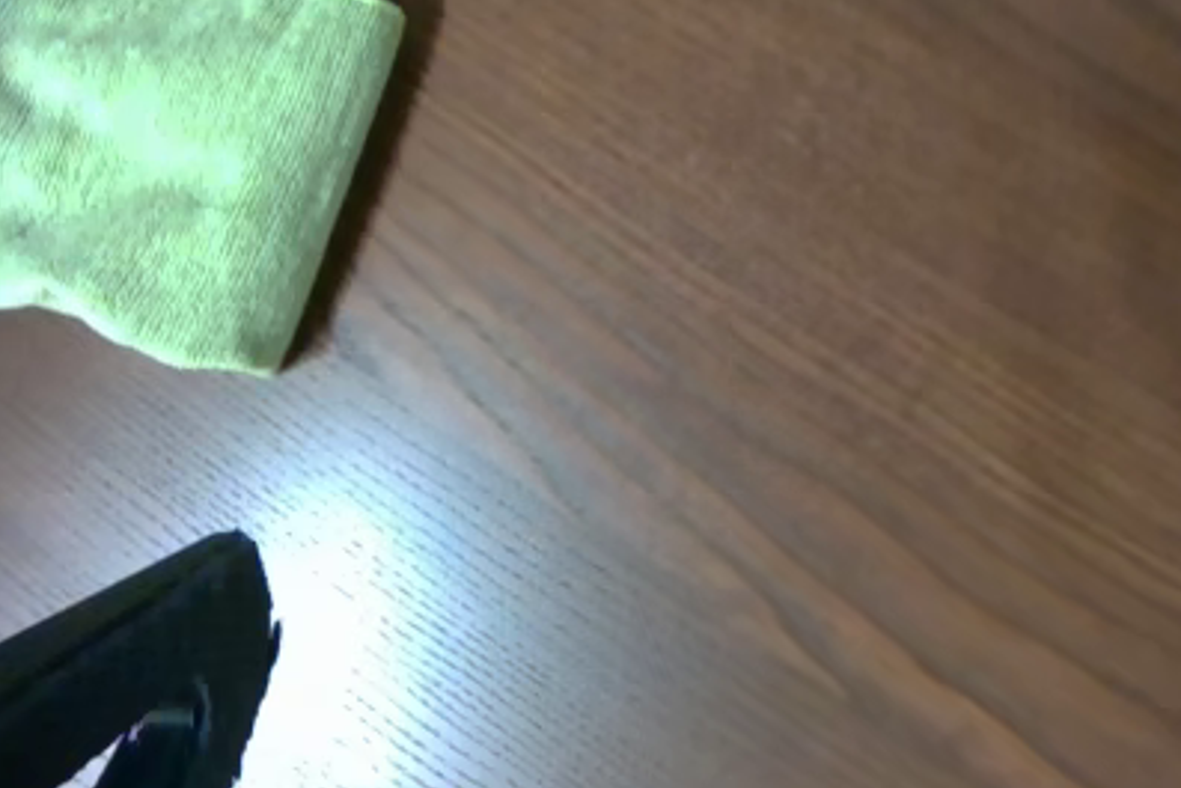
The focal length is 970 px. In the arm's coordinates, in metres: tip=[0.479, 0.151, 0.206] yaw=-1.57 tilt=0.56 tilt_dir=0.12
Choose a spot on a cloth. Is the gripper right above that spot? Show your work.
Cloth: pixel (87, 168)
Spot straight below the gripper: (778, 460)
Offset right in the picture ≈ -0.221 m
Offset up in the picture ≈ 0.091 m
Picture right, in the arm's axes = (cos(yaw), sin(yaw)) = (cos(-1.57), sin(-1.57)) = (0.001, -1.000)
Picture up, in the arm's axes = (-sin(yaw), cos(yaw)) = (1.000, 0.001)
Move = offset right × picture right + offset up × picture up = -0.221 × (0.001, -1.000) + 0.091 × (1.000, 0.001) = (0.091, 0.221) m
New position = tip + move = (0.479, 0.151) + (0.091, 0.221) = (0.570, 0.372) m
Distance to move = √(0.091² + 0.221²) = 0.239 m
Lined up (within 0.02 m)? 0.239 ≥ 0.02, so no
